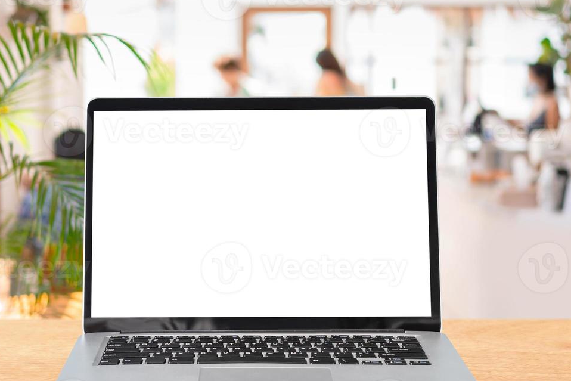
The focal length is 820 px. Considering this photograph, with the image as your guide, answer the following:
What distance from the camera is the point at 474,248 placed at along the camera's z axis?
3.38 metres

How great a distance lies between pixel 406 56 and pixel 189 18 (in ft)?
6.53

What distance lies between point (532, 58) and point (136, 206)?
21.9 feet

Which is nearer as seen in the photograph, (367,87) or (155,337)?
(155,337)

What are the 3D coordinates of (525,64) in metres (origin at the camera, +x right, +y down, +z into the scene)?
(2.11, -1.11, 7.21)

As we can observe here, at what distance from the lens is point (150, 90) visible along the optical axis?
24.4 ft

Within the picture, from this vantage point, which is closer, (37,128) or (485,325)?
(485,325)

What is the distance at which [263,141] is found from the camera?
107 cm

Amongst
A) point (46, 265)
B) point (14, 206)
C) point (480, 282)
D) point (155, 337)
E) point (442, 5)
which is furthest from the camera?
point (442, 5)

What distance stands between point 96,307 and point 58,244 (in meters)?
1.29

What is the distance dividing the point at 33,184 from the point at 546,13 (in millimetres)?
5954

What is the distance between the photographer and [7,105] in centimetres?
242

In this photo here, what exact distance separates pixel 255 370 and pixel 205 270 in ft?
0.59

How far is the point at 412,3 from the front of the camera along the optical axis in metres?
7.15

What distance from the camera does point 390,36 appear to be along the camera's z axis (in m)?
7.26

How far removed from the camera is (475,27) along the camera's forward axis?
23.6 ft

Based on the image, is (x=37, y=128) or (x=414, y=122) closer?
(x=414, y=122)

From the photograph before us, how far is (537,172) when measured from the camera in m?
3.78

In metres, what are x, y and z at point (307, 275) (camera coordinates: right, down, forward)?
(0.03, 0.11, 1.04)

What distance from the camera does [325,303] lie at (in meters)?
1.04

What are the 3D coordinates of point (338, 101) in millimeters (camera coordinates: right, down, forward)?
(69, -116, 1067)

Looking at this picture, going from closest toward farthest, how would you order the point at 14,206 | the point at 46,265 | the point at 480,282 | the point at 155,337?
the point at 155,337
the point at 46,265
the point at 480,282
the point at 14,206

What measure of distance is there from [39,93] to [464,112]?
386cm
